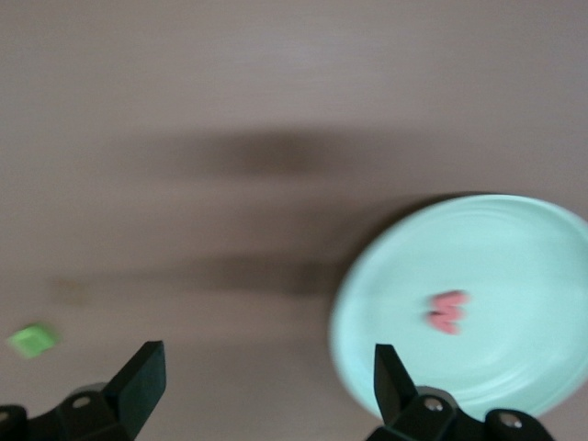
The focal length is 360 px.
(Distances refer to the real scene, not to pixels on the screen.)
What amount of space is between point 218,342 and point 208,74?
20.2cm

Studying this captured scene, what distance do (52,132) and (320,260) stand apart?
0.20 metres

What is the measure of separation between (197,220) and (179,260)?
1.37 inches

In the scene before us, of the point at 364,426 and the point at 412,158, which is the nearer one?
the point at 412,158

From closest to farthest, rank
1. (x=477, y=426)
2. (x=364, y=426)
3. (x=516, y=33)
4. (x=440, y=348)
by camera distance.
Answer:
(x=477, y=426) < (x=516, y=33) < (x=440, y=348) < (x=364, y=426)

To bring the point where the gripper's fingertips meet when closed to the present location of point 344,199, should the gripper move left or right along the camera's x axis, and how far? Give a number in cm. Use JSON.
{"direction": "right", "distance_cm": 4.4}

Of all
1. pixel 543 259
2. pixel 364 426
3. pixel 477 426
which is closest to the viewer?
pixel 477 426

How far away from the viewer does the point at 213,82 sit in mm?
229

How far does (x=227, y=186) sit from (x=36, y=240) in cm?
15.2

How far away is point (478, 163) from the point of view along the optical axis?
24.3cm

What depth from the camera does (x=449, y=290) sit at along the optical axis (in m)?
0.27

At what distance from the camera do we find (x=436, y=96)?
23.0 centimetres

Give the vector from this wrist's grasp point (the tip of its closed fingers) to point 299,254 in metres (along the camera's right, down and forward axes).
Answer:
(0.013, -0.036, 0.100)

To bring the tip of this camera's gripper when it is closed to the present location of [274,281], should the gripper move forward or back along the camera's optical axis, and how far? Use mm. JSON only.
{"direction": "forward", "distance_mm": 107}

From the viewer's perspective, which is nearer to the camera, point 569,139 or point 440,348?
point 569,139

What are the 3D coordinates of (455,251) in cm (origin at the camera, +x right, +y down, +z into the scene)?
(11.5, 2.1, 25.6)

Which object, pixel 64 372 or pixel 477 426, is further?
pixel 64 372

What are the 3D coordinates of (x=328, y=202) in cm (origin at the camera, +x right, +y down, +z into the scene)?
(2.3, -1.4, 25.2)

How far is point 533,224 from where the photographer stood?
243 millimetres

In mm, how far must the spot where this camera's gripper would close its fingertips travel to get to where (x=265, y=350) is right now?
134

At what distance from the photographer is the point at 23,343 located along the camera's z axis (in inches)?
11.08

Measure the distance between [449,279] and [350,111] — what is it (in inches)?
5.62

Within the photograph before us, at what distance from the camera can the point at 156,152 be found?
0.24m

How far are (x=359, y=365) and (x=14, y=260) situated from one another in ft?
0.91

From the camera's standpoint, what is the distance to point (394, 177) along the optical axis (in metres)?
0.25

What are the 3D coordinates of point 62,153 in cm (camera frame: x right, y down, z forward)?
(-16.1, -4.7, 24.3)

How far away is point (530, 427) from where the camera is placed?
0.305 ft
